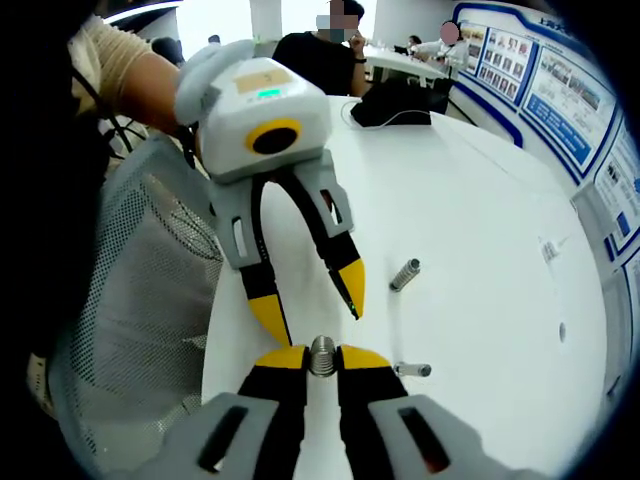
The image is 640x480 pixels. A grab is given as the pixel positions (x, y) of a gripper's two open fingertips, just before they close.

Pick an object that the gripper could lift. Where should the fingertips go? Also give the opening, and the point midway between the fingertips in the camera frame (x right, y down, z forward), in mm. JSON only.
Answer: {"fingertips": [[391, 265], [416, 289]], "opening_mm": 36, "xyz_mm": [83, 31, 205]}

